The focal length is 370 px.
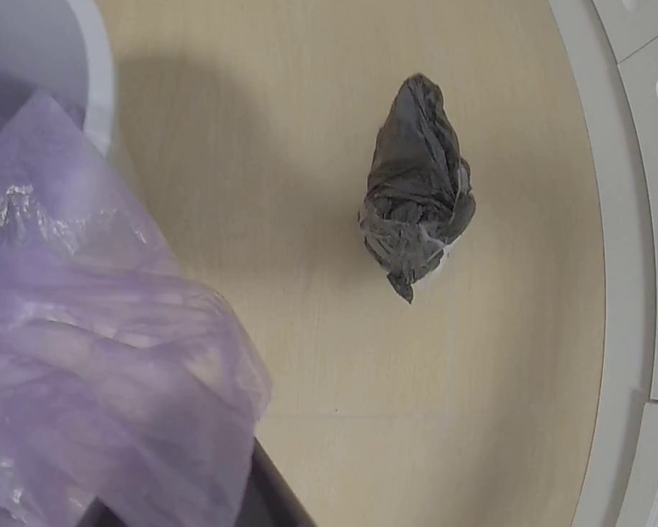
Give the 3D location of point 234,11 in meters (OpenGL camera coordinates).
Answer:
(-0.091, 0.292, -0.369)

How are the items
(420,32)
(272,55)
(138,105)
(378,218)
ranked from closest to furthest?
(378,218)
(138,105)
(272,55)
(420,32)

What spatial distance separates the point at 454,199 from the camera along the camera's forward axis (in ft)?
0.832

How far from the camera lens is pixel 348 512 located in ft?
1.221

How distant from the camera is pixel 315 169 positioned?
0.381 meters

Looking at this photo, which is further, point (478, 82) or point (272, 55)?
point (478, 82)

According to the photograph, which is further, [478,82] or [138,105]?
[478,82]

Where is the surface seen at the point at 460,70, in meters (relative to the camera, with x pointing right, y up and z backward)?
(0.179, 0.230, -0.449)

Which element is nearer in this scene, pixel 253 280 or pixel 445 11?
pixel 253 280

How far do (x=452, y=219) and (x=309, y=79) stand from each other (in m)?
0.231

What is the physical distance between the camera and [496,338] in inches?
17.00

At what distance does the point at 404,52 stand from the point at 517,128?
0.173 metres

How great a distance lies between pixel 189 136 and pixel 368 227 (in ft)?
0.652

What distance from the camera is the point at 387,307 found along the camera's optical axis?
393 millimetres

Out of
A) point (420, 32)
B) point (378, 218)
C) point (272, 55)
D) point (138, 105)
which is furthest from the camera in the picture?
point (420, 32)

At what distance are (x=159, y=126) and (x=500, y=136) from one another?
40.3 centimetres

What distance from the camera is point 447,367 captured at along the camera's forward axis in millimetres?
411

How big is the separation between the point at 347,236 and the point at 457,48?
0.295 metres

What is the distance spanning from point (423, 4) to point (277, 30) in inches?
8.44

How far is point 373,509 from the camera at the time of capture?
380mm

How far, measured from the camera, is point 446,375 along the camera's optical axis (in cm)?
41.0

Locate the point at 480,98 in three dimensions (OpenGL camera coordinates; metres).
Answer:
(0.199, 0.193, -0.452)

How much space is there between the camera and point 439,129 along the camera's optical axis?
235mm
